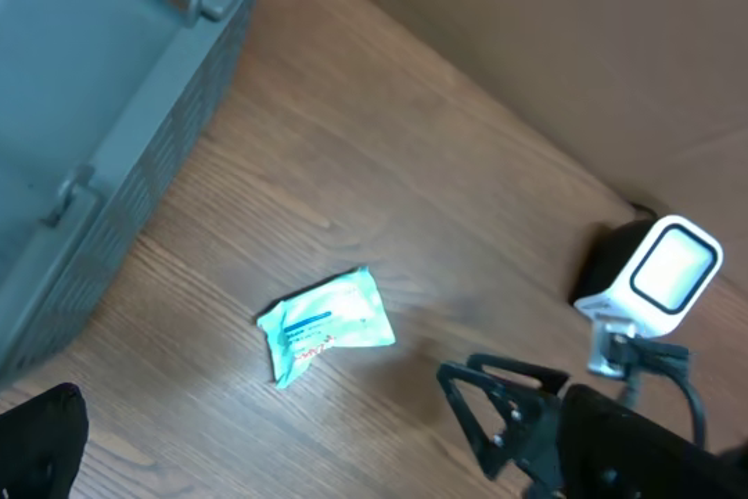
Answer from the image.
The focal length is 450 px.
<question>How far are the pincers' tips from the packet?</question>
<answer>340 millimetres.</answer>
